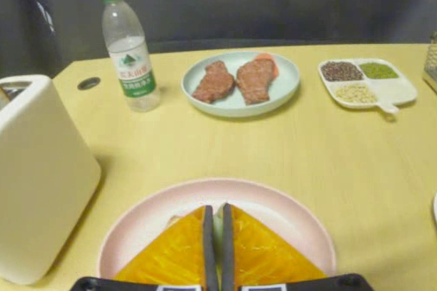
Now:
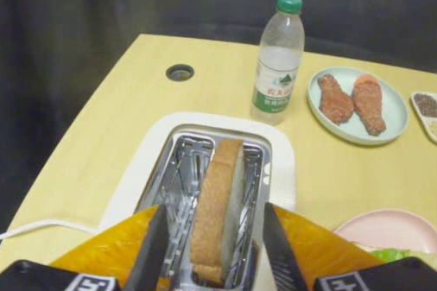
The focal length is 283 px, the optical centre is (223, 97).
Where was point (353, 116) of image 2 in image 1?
[235, 93]
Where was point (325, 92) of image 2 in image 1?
[206, 77]
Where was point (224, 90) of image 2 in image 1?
[118, 91]
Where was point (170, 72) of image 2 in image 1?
[81, 85]
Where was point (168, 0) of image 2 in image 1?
[95, 28]
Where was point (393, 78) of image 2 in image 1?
[303, 53]
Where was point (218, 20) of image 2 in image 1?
hidden
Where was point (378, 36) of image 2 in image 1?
[298, 22]
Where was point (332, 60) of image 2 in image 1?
[233, 50]
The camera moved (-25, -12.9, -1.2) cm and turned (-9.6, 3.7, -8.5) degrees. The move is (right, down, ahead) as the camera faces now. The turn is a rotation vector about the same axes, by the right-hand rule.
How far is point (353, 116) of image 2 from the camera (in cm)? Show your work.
Match in image 1: (235, 93)
Lens distortion: too large to triangulate
Depth by eye ≈ 49.5 cm
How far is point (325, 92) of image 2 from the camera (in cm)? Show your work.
Match in image 1: (206, 77)
Lens distortion: too large to triangulate
Depth by eye ≈ 52.7 cm
